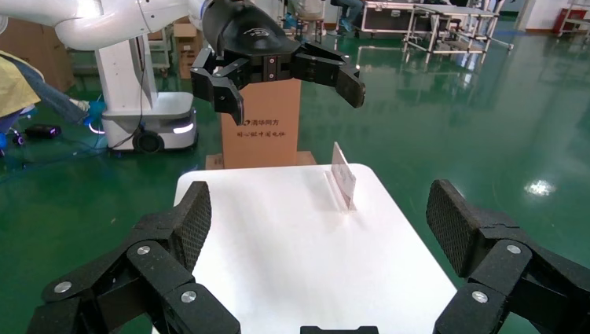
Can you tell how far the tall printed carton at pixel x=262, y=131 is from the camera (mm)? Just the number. 1829
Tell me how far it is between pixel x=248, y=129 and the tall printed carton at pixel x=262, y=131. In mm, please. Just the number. 71
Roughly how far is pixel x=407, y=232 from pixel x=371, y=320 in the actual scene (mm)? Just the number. 254
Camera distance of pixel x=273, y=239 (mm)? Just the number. 737
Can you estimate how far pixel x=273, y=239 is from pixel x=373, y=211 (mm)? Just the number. 259
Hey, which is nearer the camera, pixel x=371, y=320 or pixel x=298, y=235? pixel x=371, y=320
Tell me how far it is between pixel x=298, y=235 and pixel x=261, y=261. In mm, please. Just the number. 108
